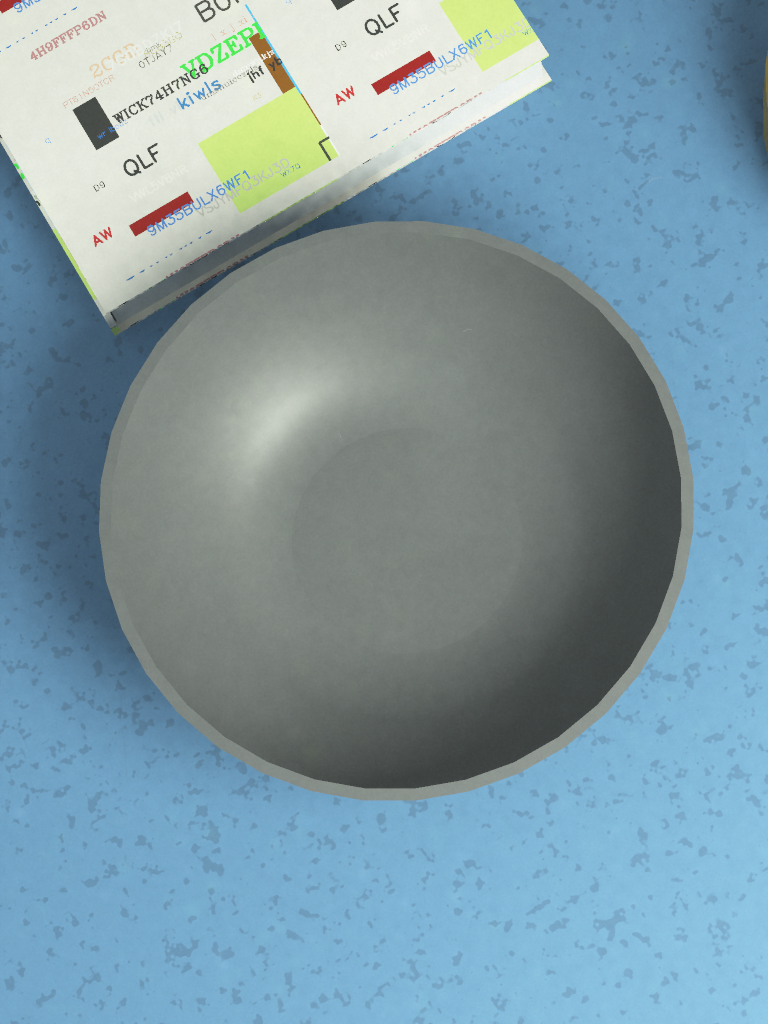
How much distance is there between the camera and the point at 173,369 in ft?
2.701

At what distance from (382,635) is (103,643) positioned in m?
0.074

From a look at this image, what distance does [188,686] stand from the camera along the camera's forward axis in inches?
31.70

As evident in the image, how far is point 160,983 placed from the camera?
32.39 inches

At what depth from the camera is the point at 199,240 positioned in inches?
33.41

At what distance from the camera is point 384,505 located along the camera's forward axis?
843 mm

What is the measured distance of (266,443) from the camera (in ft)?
2.775

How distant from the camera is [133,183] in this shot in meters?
0.854

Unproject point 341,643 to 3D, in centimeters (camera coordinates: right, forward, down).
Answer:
(-1.1, 83.5, 3.4)

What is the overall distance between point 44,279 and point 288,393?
78mm

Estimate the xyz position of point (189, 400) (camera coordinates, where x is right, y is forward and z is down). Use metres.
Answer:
(-0.050, 0.831, -0.029)

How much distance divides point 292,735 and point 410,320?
0.114m

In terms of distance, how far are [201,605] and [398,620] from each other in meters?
0.051

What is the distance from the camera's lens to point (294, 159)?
0.852 m

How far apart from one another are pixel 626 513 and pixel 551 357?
45mm

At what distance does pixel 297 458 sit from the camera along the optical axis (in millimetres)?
847

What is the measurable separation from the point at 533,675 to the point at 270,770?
3.00 inches

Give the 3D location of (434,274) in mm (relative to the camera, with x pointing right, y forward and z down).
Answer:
(13, 831, -61)
